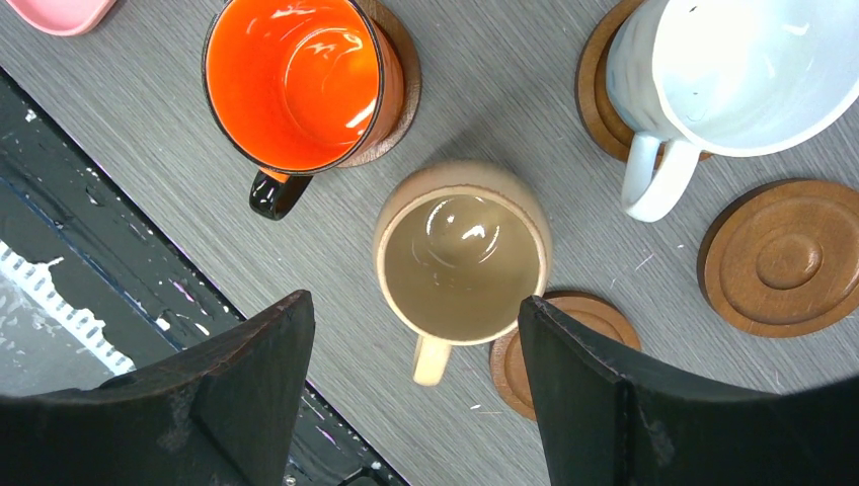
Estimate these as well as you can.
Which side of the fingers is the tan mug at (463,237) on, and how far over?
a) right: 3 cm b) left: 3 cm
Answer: a) right: 3 cm
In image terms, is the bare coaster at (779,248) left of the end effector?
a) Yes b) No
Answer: b) No
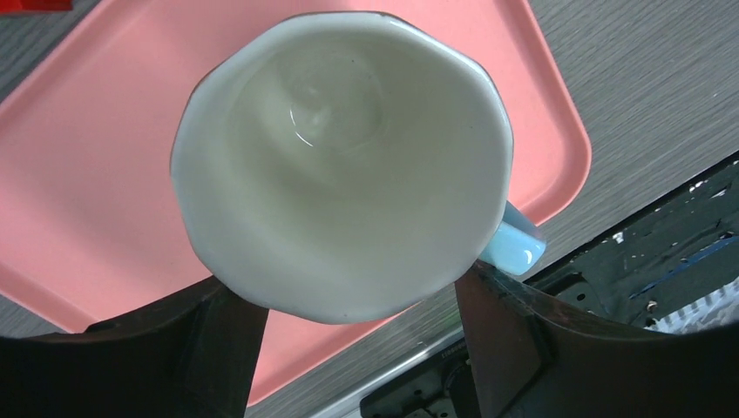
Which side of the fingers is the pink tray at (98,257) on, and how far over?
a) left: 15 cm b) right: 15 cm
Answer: a) left: 15 cm
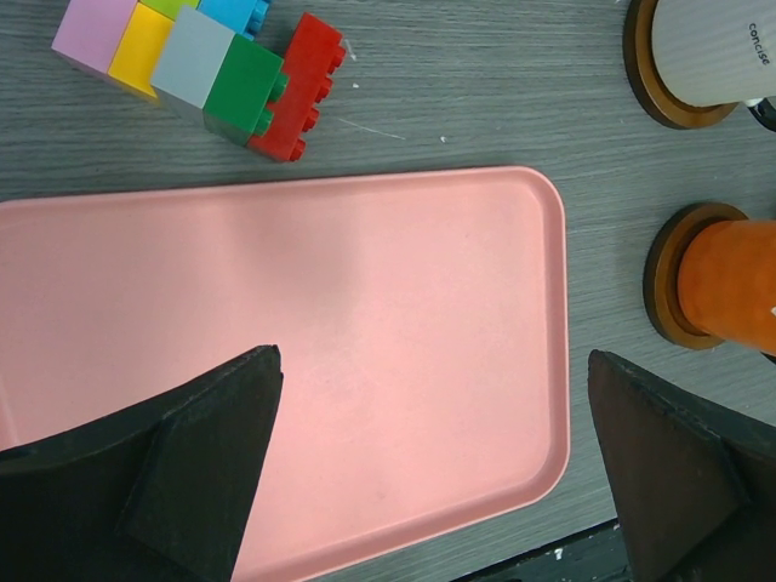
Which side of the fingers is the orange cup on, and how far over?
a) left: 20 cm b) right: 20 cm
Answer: b) right: 20 cm
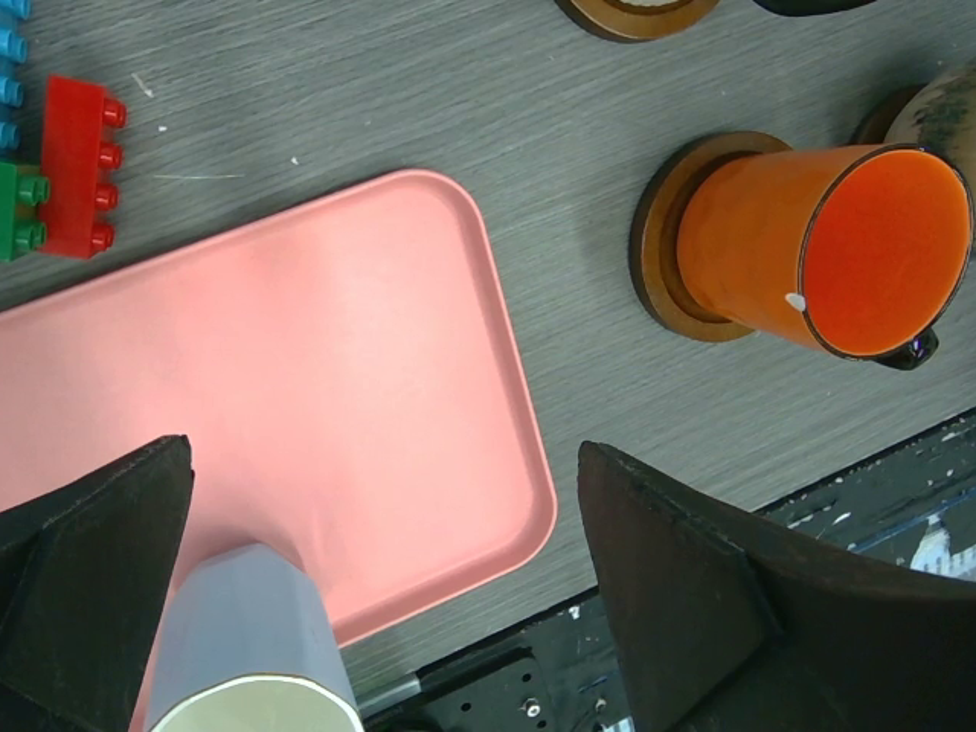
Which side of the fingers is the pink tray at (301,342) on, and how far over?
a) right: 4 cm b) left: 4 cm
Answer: b) left: 4 cm
